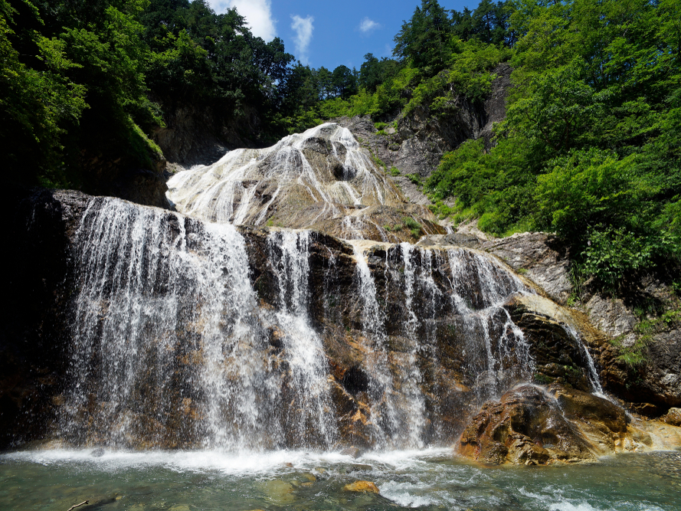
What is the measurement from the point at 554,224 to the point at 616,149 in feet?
21.3

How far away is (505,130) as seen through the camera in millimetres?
22597

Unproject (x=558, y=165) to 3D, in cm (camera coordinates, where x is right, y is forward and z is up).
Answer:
(881, 1427, 368)

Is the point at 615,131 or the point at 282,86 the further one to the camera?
the point at 282,86

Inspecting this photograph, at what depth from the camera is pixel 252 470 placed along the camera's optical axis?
583 cm

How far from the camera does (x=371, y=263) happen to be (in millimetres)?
10432

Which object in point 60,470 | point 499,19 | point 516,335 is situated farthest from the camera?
point 499,19

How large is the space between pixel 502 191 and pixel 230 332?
52.0 ft

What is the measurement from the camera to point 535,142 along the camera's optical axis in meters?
16.2

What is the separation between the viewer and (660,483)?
5.45 metres

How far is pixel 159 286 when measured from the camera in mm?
8530

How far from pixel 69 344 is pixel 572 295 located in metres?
13.5

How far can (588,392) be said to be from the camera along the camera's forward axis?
8.61 m

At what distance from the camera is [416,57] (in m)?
39.9

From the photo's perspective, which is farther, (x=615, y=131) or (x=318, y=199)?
(x=318, y=199)

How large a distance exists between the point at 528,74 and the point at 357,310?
19.2 meters

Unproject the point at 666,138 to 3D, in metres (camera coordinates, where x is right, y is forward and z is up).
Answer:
(11.56, 12.57, 4.18)

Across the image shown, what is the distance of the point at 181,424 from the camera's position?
695 centimetres

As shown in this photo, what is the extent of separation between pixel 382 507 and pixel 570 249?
10833 mm

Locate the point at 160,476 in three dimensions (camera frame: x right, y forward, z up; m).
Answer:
(-2.72, 5.19, -3.33)

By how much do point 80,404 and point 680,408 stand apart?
13092 mm

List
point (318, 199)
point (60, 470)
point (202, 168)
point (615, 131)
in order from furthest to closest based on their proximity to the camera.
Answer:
point (202, 168)
point (318, 199)
point (615, 131)
point (60, 470)

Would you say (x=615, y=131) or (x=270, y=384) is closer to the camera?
(x=270, y=384)
